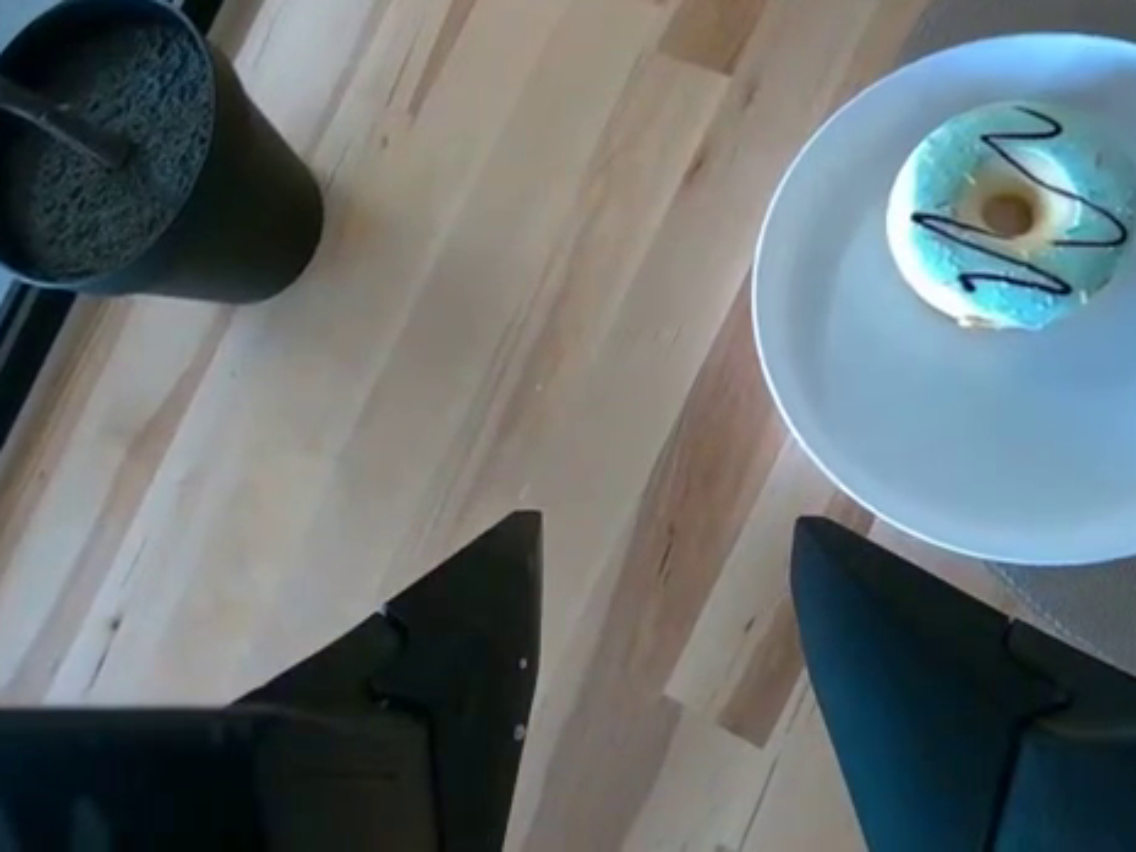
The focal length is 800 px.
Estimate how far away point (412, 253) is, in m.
0.37
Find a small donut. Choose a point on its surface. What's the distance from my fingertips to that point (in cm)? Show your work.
Where the fingertips would meet: at (684, 557), depth: about 11.0 cm
Small donut: at (1014, 187), depth: about 27.8 cm
Ahead = object depth - fingertip depth = 27.8 - 11.0 = 16.8 cm
Right of the fingertips: about 13.3 cm
Down from the fingertips: about -10.1 cm
Distance = sqrt(ahead^2 + right^2 + down^2) = sqrt(16.8^2 + 13.3^2 + (-10.1)^2) = 23.7 cm
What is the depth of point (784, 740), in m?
0.30
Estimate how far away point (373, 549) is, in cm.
35.3
